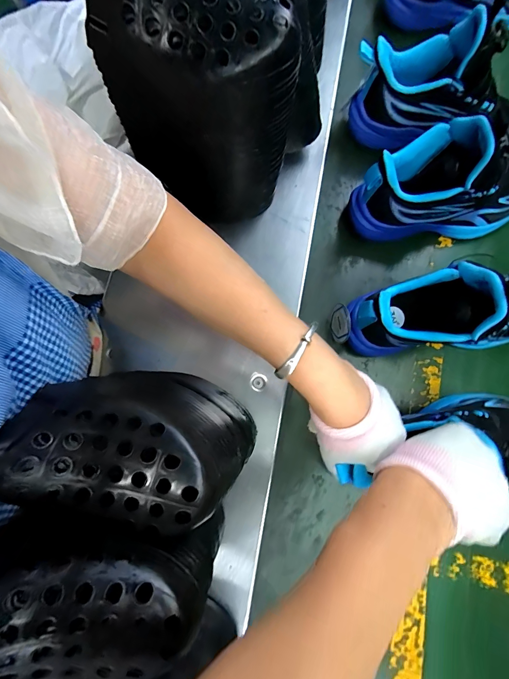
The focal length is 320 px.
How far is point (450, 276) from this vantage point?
31.3 centimetres

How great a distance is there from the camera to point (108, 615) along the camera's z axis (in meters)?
0.18

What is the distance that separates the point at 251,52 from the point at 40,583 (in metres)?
0.36

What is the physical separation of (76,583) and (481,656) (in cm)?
43.8

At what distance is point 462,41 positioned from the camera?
34.2 centimetres

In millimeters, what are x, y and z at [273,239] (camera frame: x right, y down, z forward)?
(26, -126, 407)

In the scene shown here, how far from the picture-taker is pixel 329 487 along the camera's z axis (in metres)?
0.38

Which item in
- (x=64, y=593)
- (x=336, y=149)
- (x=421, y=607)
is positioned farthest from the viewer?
(x=336, y=149)

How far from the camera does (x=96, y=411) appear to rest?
227 millimetres

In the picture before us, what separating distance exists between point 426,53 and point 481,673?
27.91 inches

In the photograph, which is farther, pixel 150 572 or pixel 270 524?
pixel 270 524

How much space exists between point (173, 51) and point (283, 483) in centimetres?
41.5

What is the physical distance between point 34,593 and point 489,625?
0.45 m

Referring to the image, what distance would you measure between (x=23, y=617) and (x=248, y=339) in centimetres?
20.2

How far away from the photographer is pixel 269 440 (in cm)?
36.9

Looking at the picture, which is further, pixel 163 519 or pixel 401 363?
pixel 401 363

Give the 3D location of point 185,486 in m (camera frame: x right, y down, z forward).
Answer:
(-0.043, 0.094, 0.207)

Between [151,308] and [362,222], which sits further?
[151,308]

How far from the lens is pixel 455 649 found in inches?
13.30

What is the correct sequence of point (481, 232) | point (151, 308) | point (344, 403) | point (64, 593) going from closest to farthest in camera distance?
point (64, 593), point (344, 403), point (481, 232), point (151, 308)

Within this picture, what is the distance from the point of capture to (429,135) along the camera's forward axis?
1.119ft

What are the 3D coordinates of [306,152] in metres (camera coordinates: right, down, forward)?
(0.074, -0.258, 0.440)

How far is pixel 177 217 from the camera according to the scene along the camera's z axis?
0.837 feet
